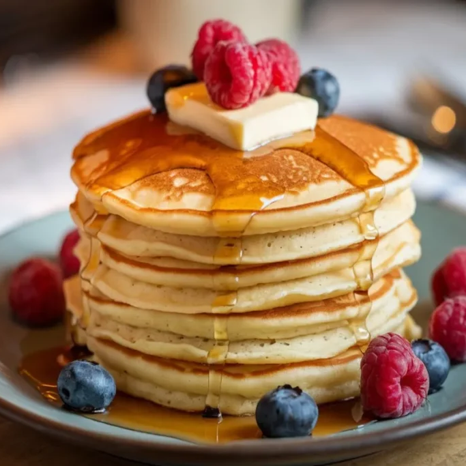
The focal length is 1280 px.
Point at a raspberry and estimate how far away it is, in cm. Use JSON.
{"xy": [392, 377], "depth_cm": 35.5}
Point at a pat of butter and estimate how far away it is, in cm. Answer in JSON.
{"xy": [244, 119], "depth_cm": 38.4}
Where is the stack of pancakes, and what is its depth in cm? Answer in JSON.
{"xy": [241, 260], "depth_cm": 36.3}
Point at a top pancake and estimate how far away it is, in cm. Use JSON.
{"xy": [239, 181], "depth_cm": 36.9}
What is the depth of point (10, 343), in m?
0.412
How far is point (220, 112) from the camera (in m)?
0.391
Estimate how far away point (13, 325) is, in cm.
42.5
